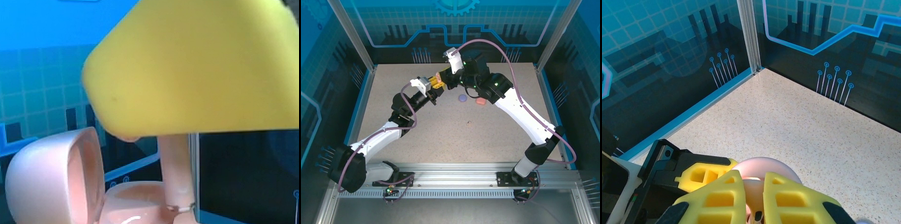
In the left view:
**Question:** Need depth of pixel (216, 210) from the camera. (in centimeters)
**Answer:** 91 centimeters

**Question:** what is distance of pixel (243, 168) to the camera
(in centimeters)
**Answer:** 84 centimeters

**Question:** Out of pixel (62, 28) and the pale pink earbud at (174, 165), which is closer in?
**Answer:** the pale pink earbud at (174, 165)

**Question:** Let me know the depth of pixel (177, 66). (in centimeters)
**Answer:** 6 centimeters

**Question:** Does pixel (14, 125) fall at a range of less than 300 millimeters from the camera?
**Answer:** no

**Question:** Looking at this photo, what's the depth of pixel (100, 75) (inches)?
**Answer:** 3 inches

